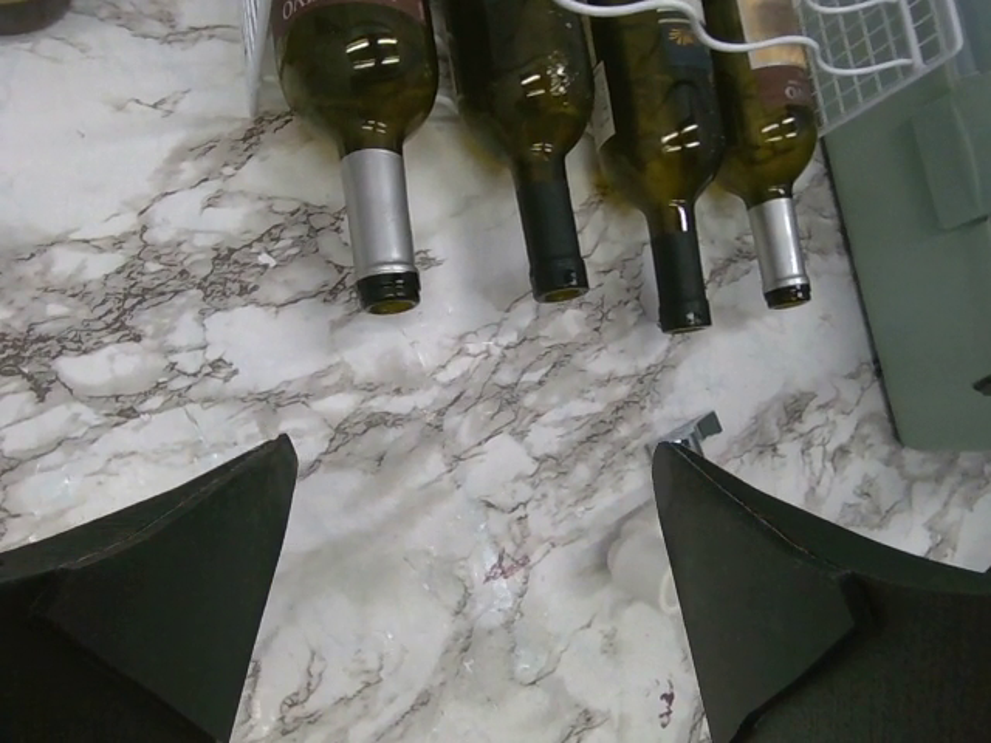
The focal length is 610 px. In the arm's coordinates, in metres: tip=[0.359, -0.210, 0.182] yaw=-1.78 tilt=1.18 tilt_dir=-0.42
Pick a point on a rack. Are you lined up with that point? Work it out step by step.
Rack: pixel (872, 47)
Going straight down, the gripper lands at: (337, 495)
Offset right in the picture ≈ 0.295 m
Offset up in the picture ≈ 0.280 m
Picture right, in the arm's axes = (cos(yaw), sin(yaw)) = (cos(-1.78), sin(-1.78)) = (-0.208, -0.978)
Picture up, in the arm's axes = (-sin(yaw), cos(yaw)) = (0.978, -0.208)
Move = offset right · picture right + offset up · picture up = 0.295 · (-0.208, -0.978) + 0.280 · (0.978, -0.208) = (0.212, -0.347) m
New position = tip + move = (0.359, -0.210) + (0.212, -0.347) = (0.571, -0.557) m
Length of the move = √(0.212² + (-0.347)²) = 0.407 m
Lined up (within 0.02 m)? 0.407 ≥ 0.02, so no
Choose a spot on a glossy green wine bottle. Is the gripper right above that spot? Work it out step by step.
Glossy green wine bottle: pixel (658, 127)
Going straight down, the gripper lands at: (337, 495)
Offset right in the picture ≈ 0.151 m
Offset up in the picture ≈ 0.204 m
Picture right, in the arm's axes = (cos(yaw), sin(yaw)) = (cos(-1.78), sin(-1.78)) = (-0.208, -0.978)
Picture up, in the arm's axes = (-sin(yaw), cos(yaw)) = (0.978, -0.208)
Move = offset right · picture right + offset up · picture up = 0.151 · (-0.208, -0.978) + 0.204 · (0.978, -0.208) = (0.168, -0.190) m
New position = tip + move = (0.359, -0.210) + (0.168, -0.190) = (0.527, -0.400) m
Length of the move = √(0.168² + (-0.190)²) = 0.254 m
Lined up (within 0.02 m)? 0.254 ≥ 0.02, so no
